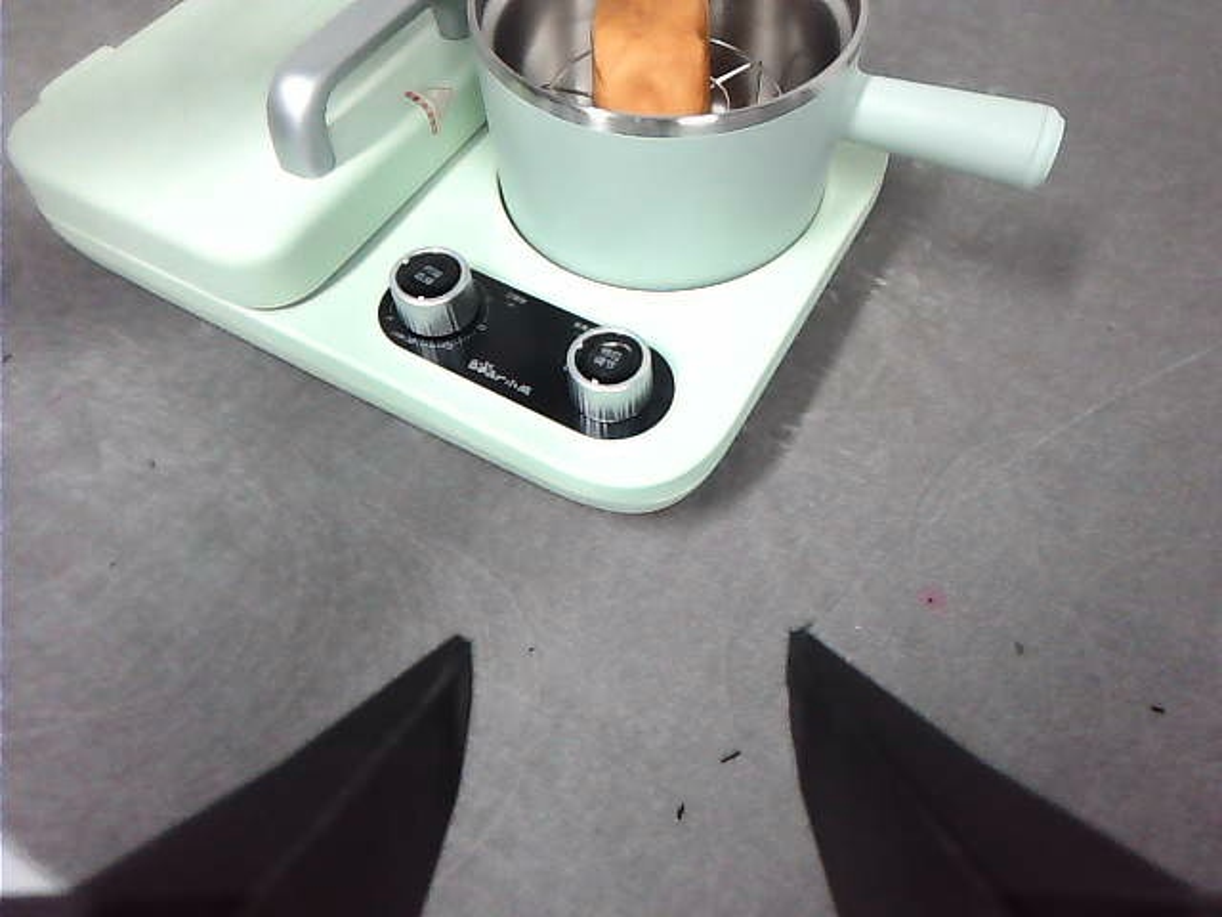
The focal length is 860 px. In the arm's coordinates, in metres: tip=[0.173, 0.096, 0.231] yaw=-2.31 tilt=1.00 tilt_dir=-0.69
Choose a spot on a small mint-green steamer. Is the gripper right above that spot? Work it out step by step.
Small mint-green steamer: at (634, 201)
Where the gripper would land: (668, 906)
Gap right in the picture ≈ -0.004 m
Gap up in the picture ≈ 0.227 m
Picture right, in the arm's axes = (cos(yaw), sin(yaw)) = (cos(-2.31), sin(-2.31)) = (-0.674, -0.739)
Picture up, in the arm's axes = (-sin(yaw), cos(yaw)) = (0.739, -0.674)
Move = gap right × picture right + gap up × picture up = -0.004 × (-0.674, -0.739) + 0.227 × (0.739, -0.674) = (0.170, -0.150) m
Goal = tip + move = (0.173, 0.096) + (0.170, -0.150) = (0.343, -0.054) m
Length of the move = √(0.170² + (-0.150)²) = 0.227 m
Lined up (within 0.02 m)? 0.227 ≥ 0.02, so no
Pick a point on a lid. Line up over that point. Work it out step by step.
Lid: at (142, 151)
Where the gripper would land: (668, 906)
Gap right in the picture ≈ -0.217 m
Gap up in the picture ≈ 0.277 m
Picture right, in the arm's axes = (cos(yaw), sin(yaw)) = (cos(-2.31), sin(-2.31)) = (-0.674, -0.739)
Picture up, in the arm's axes = (-sin(yaw), cos(yaw)) = (0.739, -0.674)
Move = gap right × picture right + gap up × picture up = -0.217 × (-0.674, -0.739) + 0.277 × (0.739, -0.674) = (0.351, -0.026) m
Goal = tip + move = (0.173, 0.096) + (0.351, -0.026) = (0.524, 0.070) m
Length of the move = √(0.351² + (-0.026)²) = 0.352 m
Lined up already (within 0.02 m)? 0.352 ≥ 0.02, so no
